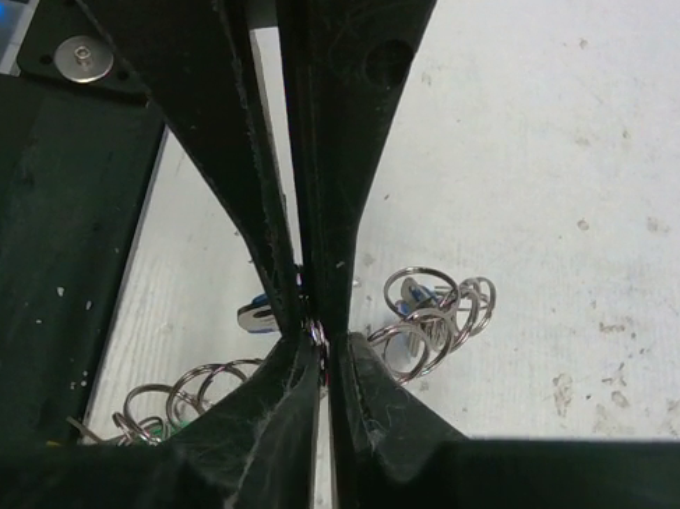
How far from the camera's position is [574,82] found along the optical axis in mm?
393

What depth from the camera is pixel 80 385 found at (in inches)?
10.65

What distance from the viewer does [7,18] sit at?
0.333 m

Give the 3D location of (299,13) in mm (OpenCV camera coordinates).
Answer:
(-6, -36, 92)

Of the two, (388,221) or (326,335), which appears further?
(388,221)

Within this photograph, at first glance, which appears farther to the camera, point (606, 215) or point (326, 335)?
point (606, 215)

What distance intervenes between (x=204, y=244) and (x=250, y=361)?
0.064 meters

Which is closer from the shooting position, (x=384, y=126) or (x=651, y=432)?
(x=384, y=126)

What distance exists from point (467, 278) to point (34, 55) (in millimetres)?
259

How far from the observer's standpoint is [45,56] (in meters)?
0.322

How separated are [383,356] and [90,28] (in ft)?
0.782

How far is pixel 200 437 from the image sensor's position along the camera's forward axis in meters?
0.082

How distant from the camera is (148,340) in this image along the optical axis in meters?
0.283

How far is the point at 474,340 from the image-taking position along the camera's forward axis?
0.313 meters

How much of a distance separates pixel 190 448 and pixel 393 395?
0.036 m

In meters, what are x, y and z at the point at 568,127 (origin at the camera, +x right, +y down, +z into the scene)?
(0.142, -0.079, 0.378)

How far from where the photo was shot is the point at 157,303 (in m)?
0.290

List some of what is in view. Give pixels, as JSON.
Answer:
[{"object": "blue tag", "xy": [261, 308]}]
